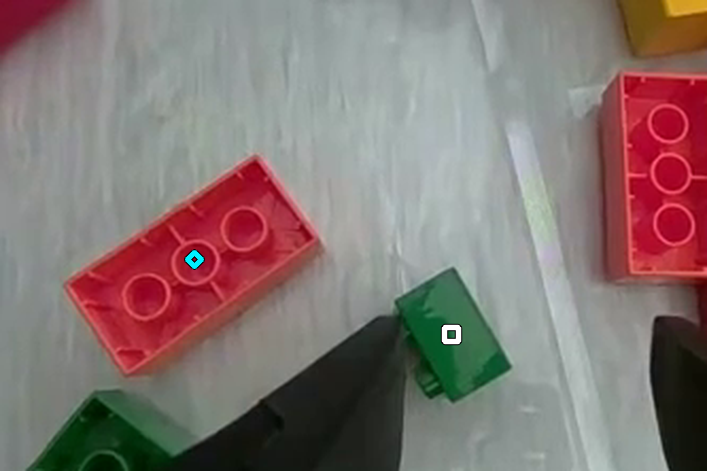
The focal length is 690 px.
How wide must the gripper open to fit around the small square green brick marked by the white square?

It's about 2.0 cm across.

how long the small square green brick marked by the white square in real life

3.2 cm.

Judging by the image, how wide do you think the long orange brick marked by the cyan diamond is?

It's about 3.4 cm across.

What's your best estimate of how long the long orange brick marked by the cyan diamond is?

Around 6.4 cm, longest side.

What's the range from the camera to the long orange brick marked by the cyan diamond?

Estimated at 19.6 cm.

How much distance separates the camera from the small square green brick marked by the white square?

18.4 cm or so.

